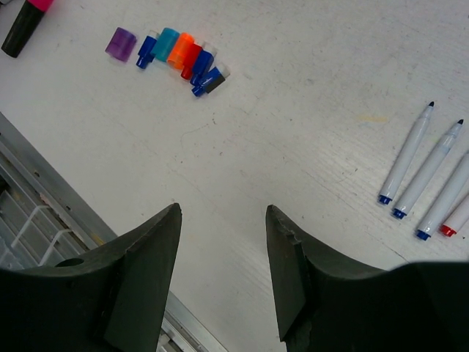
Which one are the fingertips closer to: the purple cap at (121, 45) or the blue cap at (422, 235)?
The blue cap.

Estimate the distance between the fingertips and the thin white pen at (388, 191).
145 millimetres.

